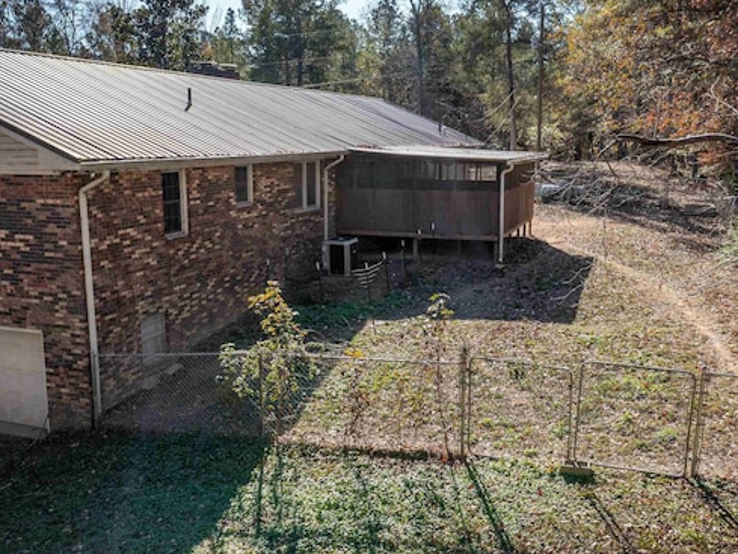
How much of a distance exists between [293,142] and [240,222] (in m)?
2.84

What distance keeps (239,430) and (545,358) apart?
5.45m

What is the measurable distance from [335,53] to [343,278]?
35.9 metres

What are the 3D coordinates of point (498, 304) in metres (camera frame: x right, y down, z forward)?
(2.96, 0.62, 15.96)

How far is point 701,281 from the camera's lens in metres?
17.0

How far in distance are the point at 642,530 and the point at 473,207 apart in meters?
12.3

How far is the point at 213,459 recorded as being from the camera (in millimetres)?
9124

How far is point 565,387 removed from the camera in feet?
36.1

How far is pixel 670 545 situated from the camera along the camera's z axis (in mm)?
6895

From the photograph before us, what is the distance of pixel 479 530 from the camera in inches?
286

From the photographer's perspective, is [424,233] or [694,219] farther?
[694,219]

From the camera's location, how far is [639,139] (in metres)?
7.33

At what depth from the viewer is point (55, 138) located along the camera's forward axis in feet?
31.4

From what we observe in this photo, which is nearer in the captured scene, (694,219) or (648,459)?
(648,459)

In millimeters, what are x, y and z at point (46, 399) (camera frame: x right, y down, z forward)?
(-4920, 1860, 10739)

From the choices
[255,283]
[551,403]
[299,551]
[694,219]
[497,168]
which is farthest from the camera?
[694,219]

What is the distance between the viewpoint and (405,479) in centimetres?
834

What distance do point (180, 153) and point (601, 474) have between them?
7.90m

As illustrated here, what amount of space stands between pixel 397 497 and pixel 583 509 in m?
2.01

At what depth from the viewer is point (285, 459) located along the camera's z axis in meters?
8.97

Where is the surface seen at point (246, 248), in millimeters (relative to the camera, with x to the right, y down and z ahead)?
(-2507, -590, 14372)

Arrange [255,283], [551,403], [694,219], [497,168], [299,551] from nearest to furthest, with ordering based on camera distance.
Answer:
[299,551] < [551,403] < [255,283] < [497,168] < [694,219]

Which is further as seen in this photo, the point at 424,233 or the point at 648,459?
the point at 424,233
